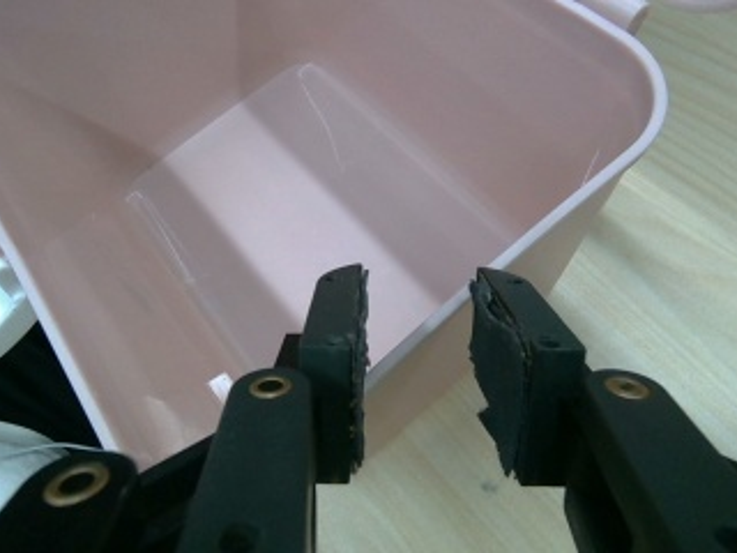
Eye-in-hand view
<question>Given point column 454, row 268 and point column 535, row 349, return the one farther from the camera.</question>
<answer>Point column 454, row 268 is deeper.</answer>
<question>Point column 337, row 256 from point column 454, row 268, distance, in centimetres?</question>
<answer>I get 5.9 centimeters.</answer>
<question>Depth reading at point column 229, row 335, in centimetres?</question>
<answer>The camera is 24.7 centimeters from point column 229, row 335.</answer>
